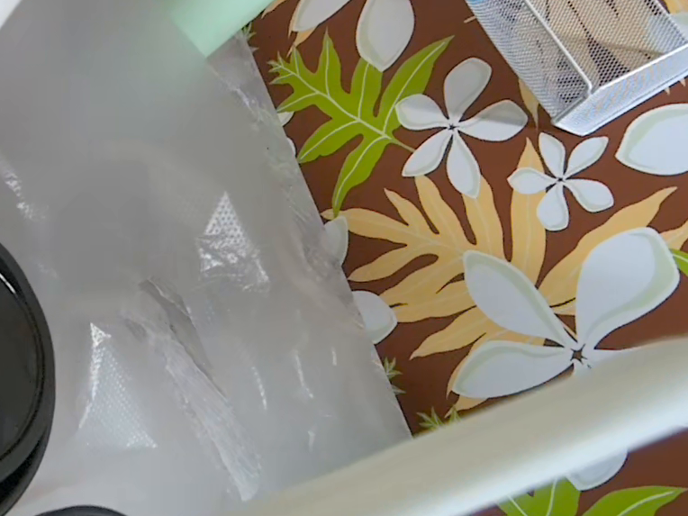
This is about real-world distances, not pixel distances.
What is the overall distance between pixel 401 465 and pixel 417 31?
786mm

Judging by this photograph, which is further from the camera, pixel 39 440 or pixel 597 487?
pixel 597 487

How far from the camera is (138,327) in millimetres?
452

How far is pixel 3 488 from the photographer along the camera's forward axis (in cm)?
13.2

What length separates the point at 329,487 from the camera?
0.332 feet

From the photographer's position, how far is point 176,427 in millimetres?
450

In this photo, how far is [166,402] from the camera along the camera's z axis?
1.475 ft

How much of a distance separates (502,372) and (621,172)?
0.785ft

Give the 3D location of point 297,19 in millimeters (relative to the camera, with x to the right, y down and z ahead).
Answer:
(-71, -324, 895)

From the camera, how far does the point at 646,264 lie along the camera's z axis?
74.7 centimetres

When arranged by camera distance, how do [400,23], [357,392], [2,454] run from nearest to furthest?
[2,454] → [357,392] → [400,23]

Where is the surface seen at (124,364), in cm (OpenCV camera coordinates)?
(-16.0, 7.5, 42.6)

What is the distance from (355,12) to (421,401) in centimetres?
48.9

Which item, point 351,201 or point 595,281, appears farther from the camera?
point 351,201

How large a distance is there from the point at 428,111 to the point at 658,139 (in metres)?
0.228

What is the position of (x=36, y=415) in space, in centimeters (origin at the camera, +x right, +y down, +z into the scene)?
(-7.7, 3.8, 14.1)

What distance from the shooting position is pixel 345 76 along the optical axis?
86.8 centimetres

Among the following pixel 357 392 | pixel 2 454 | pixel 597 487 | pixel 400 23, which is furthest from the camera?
pixel 400 23

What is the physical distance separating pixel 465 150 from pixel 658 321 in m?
0.252

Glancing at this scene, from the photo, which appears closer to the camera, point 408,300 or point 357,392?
point 357,392

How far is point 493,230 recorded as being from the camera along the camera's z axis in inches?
31.68

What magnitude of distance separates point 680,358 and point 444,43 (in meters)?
0.760

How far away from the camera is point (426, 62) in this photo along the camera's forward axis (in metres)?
0.824
